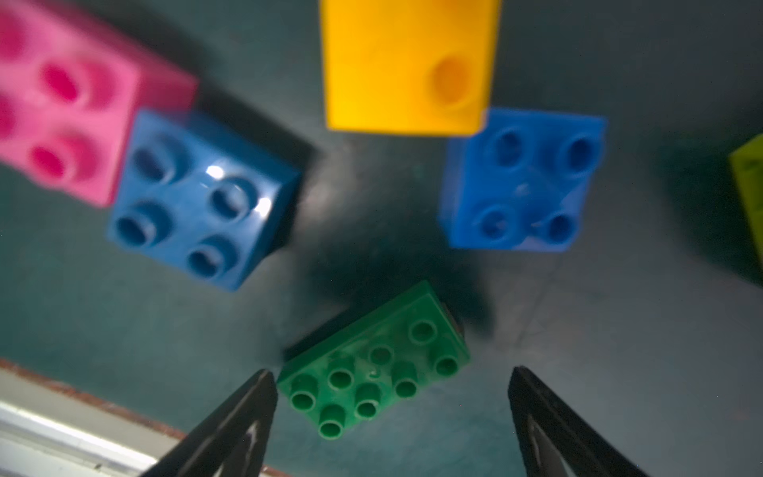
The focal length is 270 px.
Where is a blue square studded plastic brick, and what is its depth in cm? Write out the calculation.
Location: (205, 191)
Endpoints: (170, 264), (226, 127)
Span in pixels = √((226 − 170)² + (264 − 127)²) = 148 px
True span ≈ 3.6 cm
Depth = focal length × true span ÷ span in pixels = 270 × 3.6 ÷ 148 = 6.6 cm
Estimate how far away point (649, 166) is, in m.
0.086
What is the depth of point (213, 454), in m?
0.062
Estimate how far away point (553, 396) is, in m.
0.076
